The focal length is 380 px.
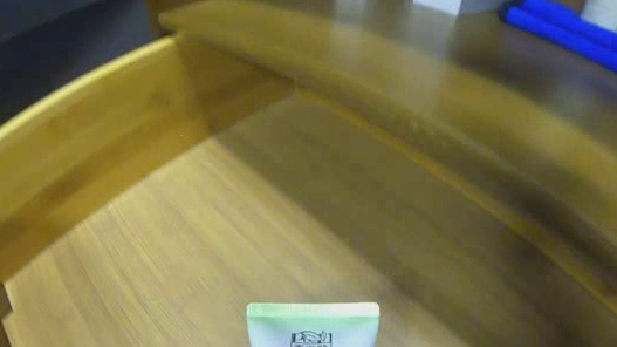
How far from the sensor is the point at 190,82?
0.244 metres

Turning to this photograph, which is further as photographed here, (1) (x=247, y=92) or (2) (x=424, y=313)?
(1) (x=247, y=92)

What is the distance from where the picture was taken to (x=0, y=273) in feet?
0.617

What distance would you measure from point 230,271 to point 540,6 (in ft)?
0.921

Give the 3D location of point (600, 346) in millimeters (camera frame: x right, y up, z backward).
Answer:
(171, -101, -152)

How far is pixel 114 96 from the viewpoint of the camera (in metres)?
0.206

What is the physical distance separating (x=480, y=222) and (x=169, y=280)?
0.192 m

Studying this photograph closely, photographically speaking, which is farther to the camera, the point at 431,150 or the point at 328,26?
the point at 328,26

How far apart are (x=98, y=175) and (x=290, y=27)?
15.5 cm

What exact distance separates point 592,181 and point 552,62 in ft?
0.367

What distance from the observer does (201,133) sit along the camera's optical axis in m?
0.277

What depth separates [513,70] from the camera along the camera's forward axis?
156 mm

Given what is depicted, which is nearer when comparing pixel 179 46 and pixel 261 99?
pixel 179 46

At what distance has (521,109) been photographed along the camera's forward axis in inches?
5.09

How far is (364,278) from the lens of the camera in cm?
19.7

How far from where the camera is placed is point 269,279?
198mm

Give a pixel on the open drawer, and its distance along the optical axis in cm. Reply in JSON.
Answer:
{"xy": [124, 317], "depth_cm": 18.0}

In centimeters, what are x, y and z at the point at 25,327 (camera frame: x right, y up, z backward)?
(-18.0, -9.4, -17.2)
